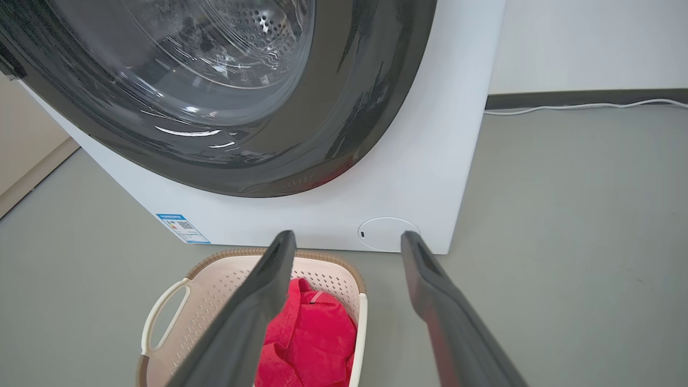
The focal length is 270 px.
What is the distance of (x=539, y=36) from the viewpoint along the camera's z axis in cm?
69.1

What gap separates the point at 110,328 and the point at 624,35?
1.467 meters

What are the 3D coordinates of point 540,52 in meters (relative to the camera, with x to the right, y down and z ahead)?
(0.553, -0.455, 0.720)

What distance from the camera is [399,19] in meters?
0.221

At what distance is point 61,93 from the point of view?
1.067 feet

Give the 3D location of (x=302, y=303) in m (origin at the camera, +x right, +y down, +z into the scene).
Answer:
(-0.071, 0.151, 0.444)

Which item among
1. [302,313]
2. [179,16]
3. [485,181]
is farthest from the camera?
[485,181]

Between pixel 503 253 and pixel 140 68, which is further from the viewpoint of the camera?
pixel 503 253

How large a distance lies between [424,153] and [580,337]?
392 millimetres

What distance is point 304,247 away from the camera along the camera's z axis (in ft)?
2.002

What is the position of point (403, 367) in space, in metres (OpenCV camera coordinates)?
(0.097, 0.253, 0.430)

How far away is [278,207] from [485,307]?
1.386ft

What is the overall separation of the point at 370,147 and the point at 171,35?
279 millimetres

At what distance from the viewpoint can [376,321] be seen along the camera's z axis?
48.8cm

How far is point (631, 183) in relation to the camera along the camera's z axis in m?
0.576

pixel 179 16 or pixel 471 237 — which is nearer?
pixel 179 16

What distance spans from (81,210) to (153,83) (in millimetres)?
914

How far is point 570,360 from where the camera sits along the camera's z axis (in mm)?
390

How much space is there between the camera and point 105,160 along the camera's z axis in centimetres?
46.4

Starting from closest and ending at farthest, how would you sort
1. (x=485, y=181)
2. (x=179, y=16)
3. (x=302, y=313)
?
(x=179, y=16)
(x=302, y=313)
(x=485, y=181)

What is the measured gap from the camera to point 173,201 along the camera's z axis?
539 millimetres

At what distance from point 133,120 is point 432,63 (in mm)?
390

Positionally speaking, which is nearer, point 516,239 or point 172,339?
point 172,339
